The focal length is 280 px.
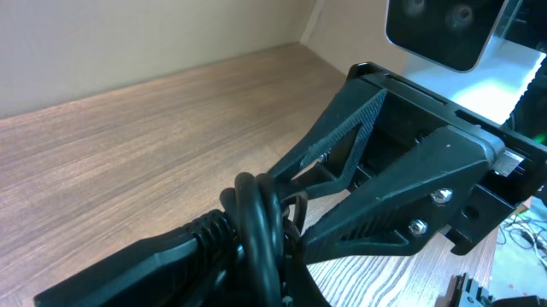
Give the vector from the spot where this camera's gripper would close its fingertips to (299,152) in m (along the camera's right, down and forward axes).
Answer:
(0.012, -0.035, 0.022)

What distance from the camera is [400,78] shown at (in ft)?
0.480

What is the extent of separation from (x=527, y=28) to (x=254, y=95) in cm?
62.3

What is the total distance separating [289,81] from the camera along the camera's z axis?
31.06 inches

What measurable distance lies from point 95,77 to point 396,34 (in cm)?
57.2

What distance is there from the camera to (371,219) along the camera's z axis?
10.7 cm

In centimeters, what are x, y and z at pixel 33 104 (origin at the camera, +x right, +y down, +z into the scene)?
(-42.0, -8.7, 47.9)

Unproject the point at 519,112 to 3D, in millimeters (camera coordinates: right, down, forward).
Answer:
(158, -27, 176)

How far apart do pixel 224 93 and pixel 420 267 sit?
1.820 ft

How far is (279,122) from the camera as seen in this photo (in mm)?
660

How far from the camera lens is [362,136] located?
5.58 inches

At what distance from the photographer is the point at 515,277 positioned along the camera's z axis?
1575mm

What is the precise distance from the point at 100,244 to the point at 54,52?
323 millimetres

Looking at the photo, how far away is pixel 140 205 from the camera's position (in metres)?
0.428

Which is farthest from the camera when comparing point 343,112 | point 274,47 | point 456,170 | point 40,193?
point 274,47

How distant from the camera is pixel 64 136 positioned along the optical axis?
1.522 ft

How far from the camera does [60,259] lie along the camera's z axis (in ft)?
1.148

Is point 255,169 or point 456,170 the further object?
point 255,169

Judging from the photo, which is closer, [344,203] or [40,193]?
[344,203]

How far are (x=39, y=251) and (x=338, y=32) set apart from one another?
903 millimetres

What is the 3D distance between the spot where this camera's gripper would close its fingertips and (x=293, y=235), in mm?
10

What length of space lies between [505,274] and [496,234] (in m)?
1.330

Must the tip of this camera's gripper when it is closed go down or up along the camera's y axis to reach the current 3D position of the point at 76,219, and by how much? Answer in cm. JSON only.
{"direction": "down", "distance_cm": 5.9}

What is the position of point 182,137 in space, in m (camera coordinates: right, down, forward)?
(-0.178, -0.032, 0.540)

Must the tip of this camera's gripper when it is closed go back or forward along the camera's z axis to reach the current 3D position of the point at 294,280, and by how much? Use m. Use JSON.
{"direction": "back", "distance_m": 0.031}

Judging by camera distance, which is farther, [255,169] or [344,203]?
[255,169]

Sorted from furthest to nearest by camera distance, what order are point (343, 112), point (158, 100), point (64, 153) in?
point (158, 100) → point (64, 153) → point (343, 112)
